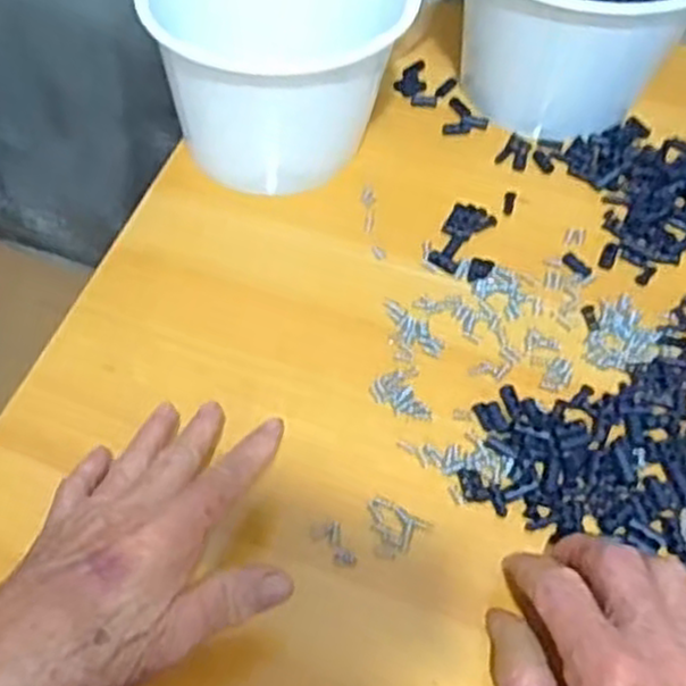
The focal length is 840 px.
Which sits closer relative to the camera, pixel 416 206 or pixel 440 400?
pixel 440 400

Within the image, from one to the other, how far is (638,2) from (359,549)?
36.4 centimetres

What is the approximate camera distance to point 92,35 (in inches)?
32.71

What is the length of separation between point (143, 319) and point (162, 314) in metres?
0.012

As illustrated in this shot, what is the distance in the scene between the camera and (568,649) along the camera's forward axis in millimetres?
347

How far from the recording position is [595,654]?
33.8 centimetres

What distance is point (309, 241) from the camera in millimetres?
534

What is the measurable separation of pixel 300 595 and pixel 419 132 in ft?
1.134

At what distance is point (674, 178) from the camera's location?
1.911ft

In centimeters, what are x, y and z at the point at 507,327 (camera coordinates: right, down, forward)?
(9.1, -0.8, 50.8)

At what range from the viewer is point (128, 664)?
1.005ft

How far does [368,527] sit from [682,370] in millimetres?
201

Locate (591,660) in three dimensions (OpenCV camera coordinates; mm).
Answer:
(92, 122, 338)

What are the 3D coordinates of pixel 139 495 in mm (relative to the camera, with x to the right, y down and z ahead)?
(-91, 68, 360)

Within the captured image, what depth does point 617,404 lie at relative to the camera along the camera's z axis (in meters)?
0.479

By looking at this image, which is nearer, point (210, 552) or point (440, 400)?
point (210, 552)

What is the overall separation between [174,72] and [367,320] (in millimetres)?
193

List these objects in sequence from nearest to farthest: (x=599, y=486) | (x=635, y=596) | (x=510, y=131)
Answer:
1. (x=635, y=596)
2. (x=599, y=486)
3. (x=510, y=131)

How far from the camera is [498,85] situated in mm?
602

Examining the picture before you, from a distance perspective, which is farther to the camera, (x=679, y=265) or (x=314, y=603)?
(x=679, y=265)

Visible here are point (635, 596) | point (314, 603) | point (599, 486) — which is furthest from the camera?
point (599, 486)

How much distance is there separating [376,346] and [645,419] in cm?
14.6

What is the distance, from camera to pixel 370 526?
42.3 cm
